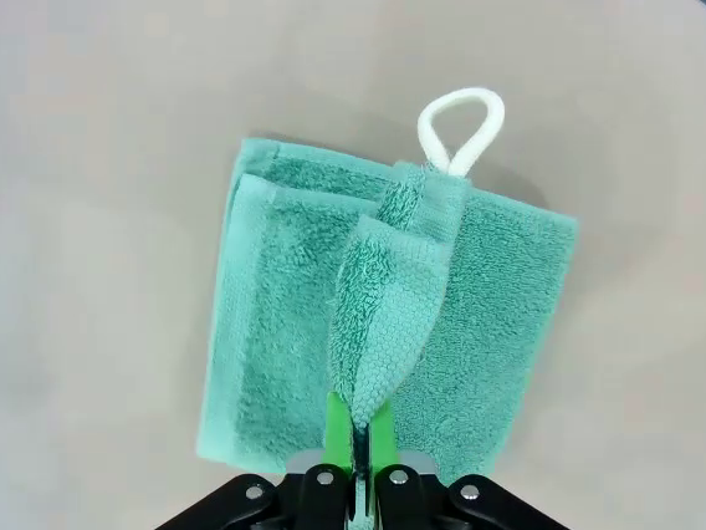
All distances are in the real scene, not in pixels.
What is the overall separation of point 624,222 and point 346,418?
0.206 m

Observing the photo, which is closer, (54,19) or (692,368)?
(54,19)

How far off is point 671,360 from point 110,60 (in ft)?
1.314

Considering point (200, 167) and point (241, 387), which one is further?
point (241, 387)

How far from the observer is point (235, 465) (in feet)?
0.818

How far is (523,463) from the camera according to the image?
274mm

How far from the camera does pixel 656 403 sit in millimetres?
270

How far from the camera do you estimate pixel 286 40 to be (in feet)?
0.643

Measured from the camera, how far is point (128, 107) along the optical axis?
0.199 m

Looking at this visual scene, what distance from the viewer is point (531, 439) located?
269mm

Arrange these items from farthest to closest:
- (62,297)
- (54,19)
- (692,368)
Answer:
(692,368)
(62,297)
(54,19)

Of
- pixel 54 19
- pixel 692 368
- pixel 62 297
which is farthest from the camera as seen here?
pixel 692 368

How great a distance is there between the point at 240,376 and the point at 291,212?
0.305 ft

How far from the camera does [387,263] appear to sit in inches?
4.86

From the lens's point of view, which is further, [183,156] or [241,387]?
[241,387]

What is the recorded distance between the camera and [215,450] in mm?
247

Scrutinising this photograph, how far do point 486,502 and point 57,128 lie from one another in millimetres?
254

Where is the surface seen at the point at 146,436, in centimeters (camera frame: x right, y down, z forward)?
(-13.4, 10.8, 25.2)

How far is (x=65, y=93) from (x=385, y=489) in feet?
0.783

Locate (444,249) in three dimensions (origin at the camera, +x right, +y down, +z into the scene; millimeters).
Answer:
(26, -4, 125)

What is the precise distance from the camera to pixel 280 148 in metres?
0.203

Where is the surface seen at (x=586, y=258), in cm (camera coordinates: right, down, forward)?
(13.3, -0.5, 23.4)

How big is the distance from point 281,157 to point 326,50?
57 mm
